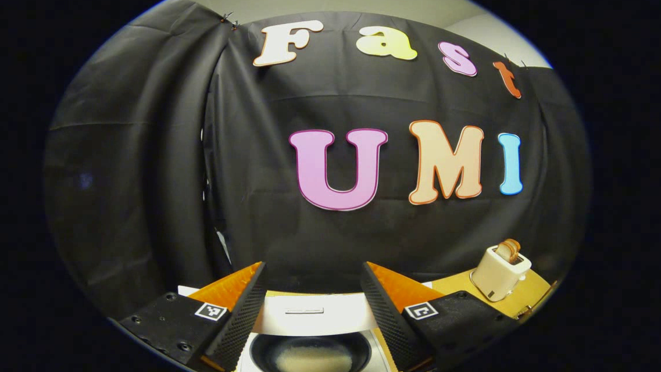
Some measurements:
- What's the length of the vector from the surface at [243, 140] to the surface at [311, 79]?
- 0.332 m.
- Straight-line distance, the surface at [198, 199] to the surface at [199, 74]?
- 0.495 m.
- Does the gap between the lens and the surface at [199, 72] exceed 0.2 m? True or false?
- True.
